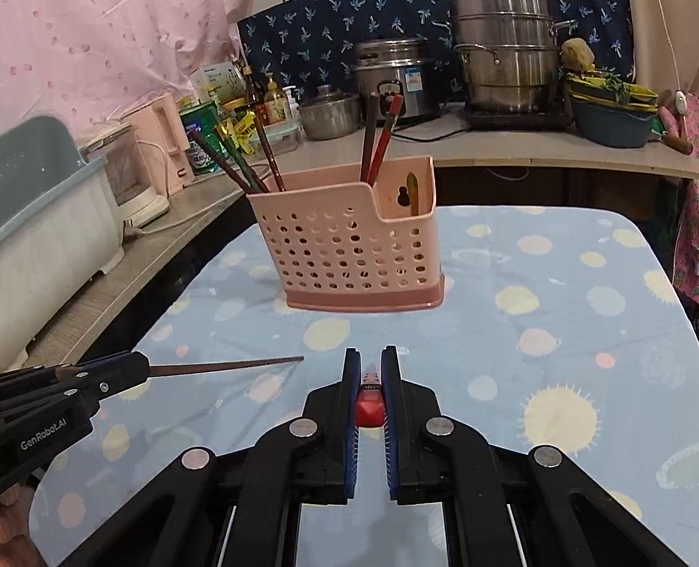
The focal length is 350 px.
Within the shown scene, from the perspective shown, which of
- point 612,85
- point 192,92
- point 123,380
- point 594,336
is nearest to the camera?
point 123,380

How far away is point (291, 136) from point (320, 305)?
656mm

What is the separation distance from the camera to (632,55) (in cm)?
61.8

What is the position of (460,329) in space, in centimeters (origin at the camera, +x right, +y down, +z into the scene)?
(10.7, 4.5, 32.2)

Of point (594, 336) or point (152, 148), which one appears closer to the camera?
point (594, 336)

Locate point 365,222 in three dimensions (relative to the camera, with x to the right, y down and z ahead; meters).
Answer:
(0.015, -0.055, 0.315)

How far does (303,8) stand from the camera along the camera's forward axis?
962 millimetres

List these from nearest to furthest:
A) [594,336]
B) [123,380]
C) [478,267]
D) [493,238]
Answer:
[123,380] → [594,336] → [478,267] → [493,238]

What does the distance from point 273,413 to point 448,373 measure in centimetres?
15.9

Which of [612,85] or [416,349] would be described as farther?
[612,85]

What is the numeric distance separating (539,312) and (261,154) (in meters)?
0.83

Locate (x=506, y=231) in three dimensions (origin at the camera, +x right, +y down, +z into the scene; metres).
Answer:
(0.214, -0.071, 0.440)

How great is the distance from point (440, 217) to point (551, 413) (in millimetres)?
354

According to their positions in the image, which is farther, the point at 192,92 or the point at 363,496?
the point at 192,92

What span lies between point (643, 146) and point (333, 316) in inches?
32.35

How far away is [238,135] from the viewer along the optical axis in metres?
1.05

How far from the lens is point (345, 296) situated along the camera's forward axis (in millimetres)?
377

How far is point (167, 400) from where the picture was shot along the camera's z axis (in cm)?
32.9

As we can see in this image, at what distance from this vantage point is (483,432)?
9.16 inches

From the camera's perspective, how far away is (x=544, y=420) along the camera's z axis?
0.22 metres

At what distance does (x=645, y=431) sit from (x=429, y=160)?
0.31 m

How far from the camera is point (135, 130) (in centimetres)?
60.4

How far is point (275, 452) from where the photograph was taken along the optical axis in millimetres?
70
